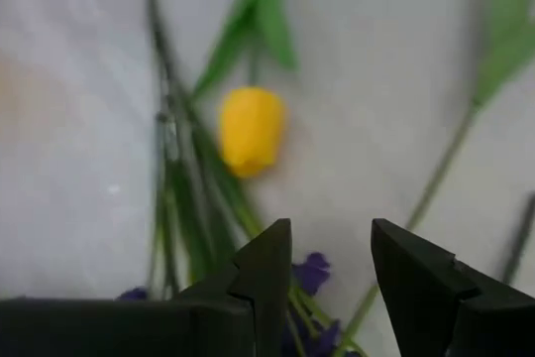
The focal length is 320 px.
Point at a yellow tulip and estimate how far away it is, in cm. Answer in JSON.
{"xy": [254, 109], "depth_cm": 16.2}
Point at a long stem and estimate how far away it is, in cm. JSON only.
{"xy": [434, 184], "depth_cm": 17.6}
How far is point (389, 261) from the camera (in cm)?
9.1
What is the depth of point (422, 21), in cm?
19.6
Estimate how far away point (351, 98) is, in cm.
18.9
